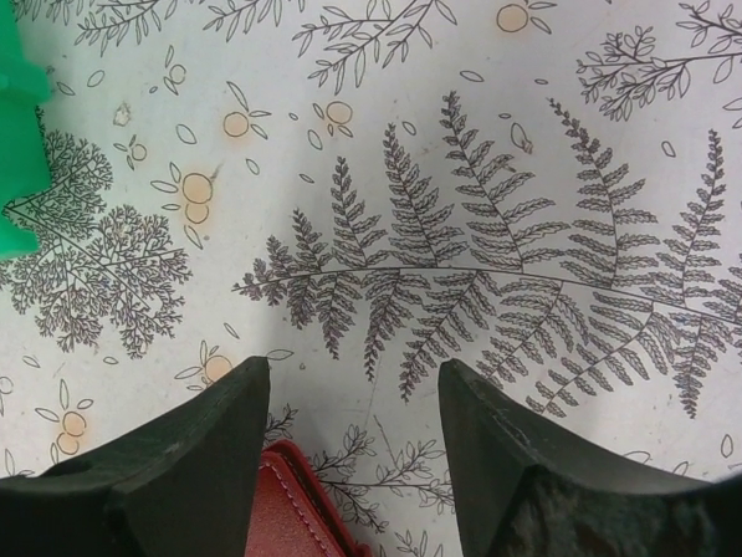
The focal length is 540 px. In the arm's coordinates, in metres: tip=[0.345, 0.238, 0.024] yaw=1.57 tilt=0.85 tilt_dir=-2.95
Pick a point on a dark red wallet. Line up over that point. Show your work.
Dark red wallet: at (305, 556)
Spot straight below the gripper: (366, 360)
Error right in the image ≈ -0.015 m
Error up in the image ≈ -0.056 m
Image right, in the arm's axes = (cos(yaw), sin(yaw)) = (cos(1.57), sin(1.57)) = (0.001, 1.000)
Image up, in the arm's axes = (-sin(yaw), cos(yaw)) = (-1.000, 0.001)
Move = error right * image right + error up * image up = -0.015 * (0.001, 1.000) + (-0.056) * (-1.000, 0.001) = (0.056, -0.015) m
Goal = tip + move = (0.345, 0.238) + (0.056, -0.015) = (0.401, 0.223) m
Distance to move = sqrt(0.056^2 + (-0.015)^2) = 0.058 m
Lined up to begin with (within 0.02 m)? 0.058 >= 0.02, so no
